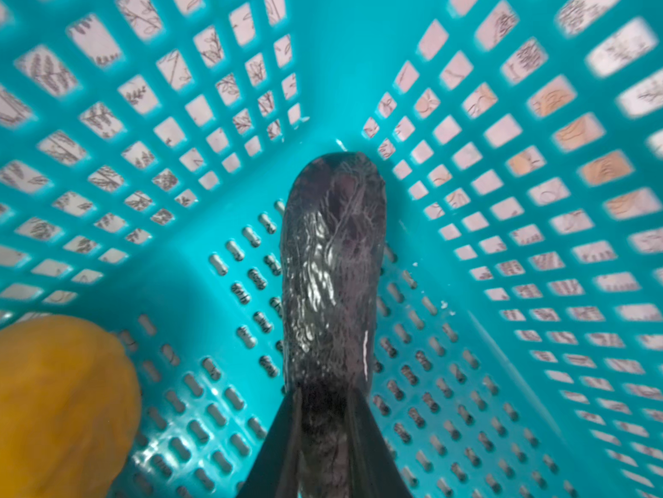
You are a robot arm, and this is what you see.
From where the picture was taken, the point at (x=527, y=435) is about 5.6 inches away.
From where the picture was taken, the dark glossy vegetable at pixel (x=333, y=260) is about 3.4 inches away.
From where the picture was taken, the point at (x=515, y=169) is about 3.4 inches away.
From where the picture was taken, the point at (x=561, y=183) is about 3.2 inches away.
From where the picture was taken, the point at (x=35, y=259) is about 3.2 inches away.
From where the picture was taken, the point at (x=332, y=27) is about 3.5 inches away.
